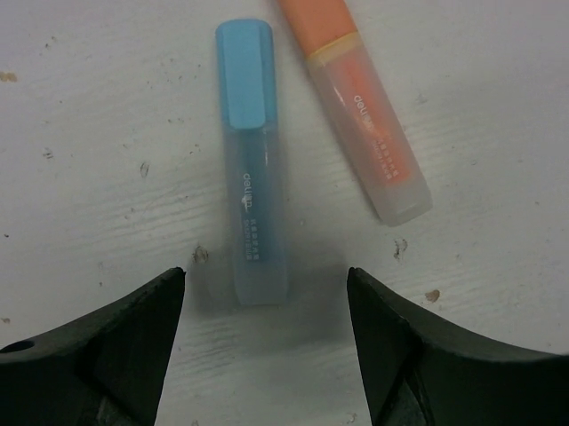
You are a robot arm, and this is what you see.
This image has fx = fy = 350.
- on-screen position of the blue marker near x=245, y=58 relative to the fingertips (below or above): above
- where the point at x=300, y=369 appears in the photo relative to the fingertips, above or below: below
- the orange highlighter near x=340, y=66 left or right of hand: right
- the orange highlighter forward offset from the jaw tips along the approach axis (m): 0.052
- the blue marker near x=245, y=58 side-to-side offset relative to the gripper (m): 0.009 left
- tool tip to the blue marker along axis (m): 0.054
